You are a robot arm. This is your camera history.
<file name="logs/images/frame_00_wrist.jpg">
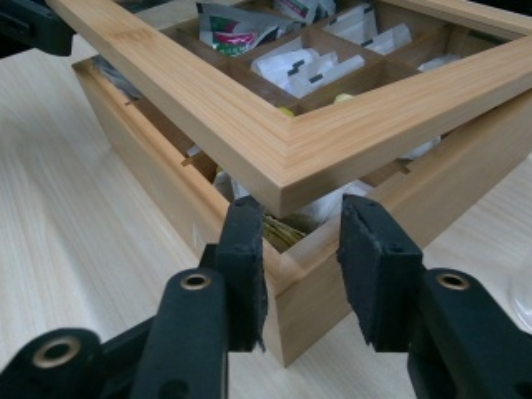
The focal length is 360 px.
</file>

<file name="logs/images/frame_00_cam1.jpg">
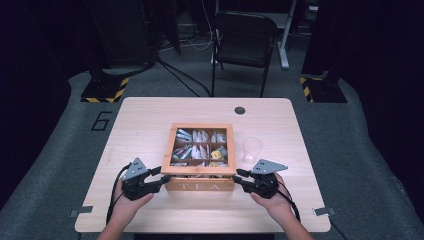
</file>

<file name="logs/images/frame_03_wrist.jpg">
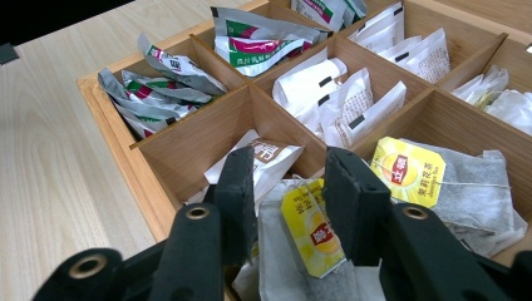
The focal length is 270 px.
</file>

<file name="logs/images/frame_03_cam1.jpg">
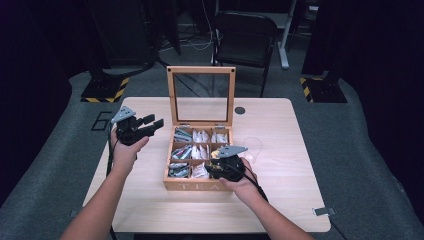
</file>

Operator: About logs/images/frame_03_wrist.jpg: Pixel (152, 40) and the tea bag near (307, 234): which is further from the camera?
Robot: pixel (152, 40)
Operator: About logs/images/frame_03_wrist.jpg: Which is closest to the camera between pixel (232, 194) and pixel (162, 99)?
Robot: pixel (232, 194)
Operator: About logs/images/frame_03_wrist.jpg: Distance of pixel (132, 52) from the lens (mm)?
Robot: 320
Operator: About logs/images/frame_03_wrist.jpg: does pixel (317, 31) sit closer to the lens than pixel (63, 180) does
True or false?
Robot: true
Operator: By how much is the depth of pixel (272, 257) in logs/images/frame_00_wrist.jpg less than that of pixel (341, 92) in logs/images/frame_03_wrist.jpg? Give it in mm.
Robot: 26
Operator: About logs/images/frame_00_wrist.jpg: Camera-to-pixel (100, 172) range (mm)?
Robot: 286
